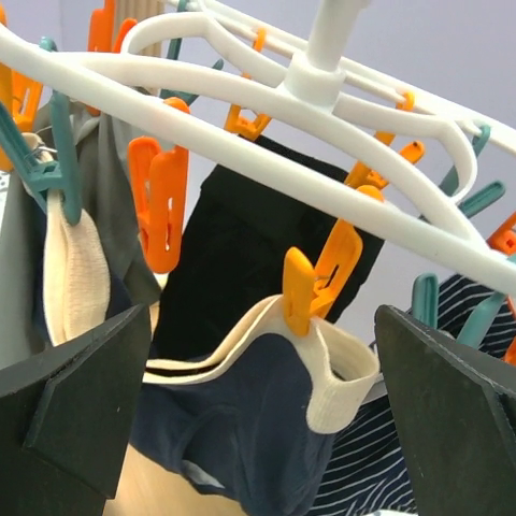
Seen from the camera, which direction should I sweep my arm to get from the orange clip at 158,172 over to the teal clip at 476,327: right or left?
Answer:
Right.
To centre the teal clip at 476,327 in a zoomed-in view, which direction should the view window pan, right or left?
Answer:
Right.
